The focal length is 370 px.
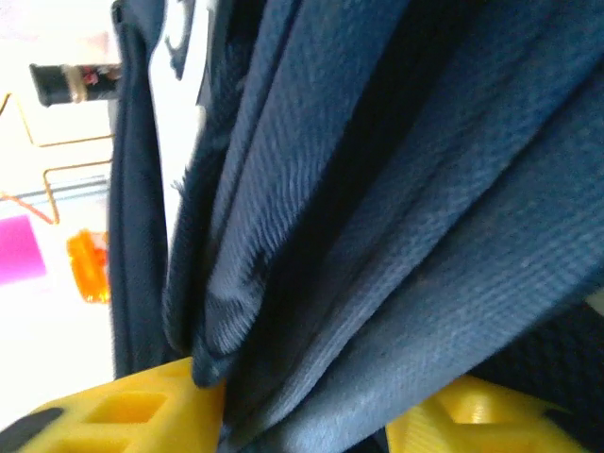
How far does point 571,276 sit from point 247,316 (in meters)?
0.053

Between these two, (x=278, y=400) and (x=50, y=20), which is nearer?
(x=278, y=400)

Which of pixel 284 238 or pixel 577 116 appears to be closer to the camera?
pixel 577 116

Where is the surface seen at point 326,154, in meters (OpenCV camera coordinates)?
(0.004, -0.012, 0.059)

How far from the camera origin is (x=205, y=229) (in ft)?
0.271

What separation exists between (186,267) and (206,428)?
3.5cm

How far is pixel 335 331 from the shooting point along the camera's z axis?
2.51 inches

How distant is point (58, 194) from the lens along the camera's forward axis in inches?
29.37

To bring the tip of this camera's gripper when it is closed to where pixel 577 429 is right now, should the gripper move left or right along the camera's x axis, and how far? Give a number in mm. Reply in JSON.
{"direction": "right", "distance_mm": 43}

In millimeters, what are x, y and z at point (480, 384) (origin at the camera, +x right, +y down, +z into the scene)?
(35, 30, 72)

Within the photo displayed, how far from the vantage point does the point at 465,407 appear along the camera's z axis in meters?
0.070

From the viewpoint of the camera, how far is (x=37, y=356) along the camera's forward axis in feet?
2.080

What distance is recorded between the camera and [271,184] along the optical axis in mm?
61

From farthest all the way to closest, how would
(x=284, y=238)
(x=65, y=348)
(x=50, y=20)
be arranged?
(x=65, y=348), (x=50, y=20), (x=284, y=238)

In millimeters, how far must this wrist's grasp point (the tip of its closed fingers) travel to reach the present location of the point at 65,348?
726

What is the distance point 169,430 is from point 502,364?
62 mm

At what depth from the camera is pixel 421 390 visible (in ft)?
0.205

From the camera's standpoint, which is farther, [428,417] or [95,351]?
[95,351]

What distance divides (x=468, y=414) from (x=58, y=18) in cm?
56.9

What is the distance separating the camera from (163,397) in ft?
0.224

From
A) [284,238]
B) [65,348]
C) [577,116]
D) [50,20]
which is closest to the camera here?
[577,116]

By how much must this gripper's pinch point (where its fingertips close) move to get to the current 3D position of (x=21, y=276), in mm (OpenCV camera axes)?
(-262, 7, 249)

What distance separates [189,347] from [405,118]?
0.239ft

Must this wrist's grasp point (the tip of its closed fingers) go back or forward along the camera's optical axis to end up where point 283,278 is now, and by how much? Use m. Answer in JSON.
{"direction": "back", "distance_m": 0.021}

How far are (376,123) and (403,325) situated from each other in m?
0.033

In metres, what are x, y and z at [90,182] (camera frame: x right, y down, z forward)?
(-0.446, -0.099, 0.777)

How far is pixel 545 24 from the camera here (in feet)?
0.147
